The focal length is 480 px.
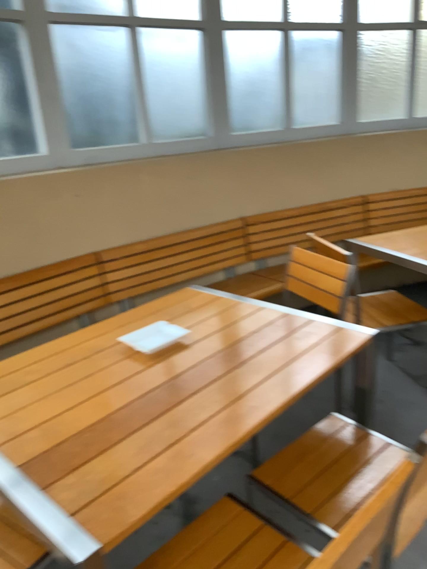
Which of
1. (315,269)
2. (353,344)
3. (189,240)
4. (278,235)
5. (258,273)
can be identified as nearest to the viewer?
(353,344)

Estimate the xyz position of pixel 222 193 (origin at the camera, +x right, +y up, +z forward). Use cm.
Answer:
(7, 58, 325)

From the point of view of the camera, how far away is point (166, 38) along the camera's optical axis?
116 inches

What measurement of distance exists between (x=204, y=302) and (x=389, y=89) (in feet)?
9.18

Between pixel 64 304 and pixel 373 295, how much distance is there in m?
1.70

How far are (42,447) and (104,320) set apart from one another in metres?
0.79

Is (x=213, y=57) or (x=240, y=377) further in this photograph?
(x=213, y=57)

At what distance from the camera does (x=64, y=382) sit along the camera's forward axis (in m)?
1.43

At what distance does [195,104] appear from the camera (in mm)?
3162

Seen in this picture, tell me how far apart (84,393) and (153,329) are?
42 centimetres

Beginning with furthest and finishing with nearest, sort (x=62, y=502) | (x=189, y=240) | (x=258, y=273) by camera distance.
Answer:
1. (x=258, y=273)
2. (x=189, y=240)
3. (x=62, y=502)

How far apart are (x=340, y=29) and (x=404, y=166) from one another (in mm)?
1175

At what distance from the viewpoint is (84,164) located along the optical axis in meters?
2.69

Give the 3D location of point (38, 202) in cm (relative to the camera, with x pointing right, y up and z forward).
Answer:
(-90, 39, 246)

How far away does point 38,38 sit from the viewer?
2457 millimetres

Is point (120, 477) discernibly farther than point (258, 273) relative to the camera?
No

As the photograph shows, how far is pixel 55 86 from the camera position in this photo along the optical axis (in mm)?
2586

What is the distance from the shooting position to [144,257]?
9.50 feet

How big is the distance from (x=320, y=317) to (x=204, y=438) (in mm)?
807

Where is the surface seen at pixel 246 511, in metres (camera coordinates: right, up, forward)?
(0.11, -0.76, 1.56)

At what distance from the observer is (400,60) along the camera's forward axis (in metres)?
3.72

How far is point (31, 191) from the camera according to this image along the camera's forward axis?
2422 millimetres

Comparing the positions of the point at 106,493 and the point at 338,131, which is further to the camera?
the point at 338,131
